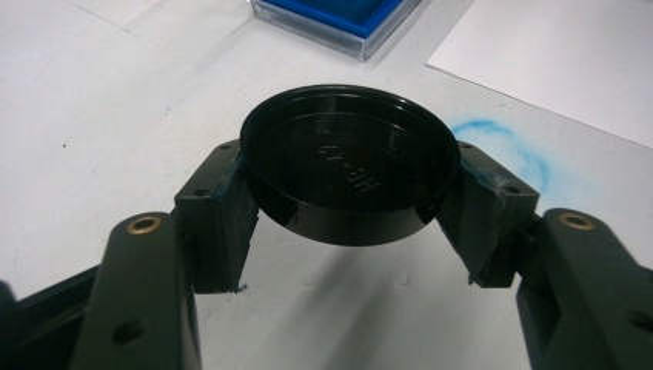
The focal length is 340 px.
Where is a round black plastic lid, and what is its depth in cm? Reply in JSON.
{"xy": [351, 154], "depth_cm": 9.0}
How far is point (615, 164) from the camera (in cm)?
14.6
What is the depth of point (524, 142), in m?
0.15
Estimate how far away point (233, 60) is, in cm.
20.0
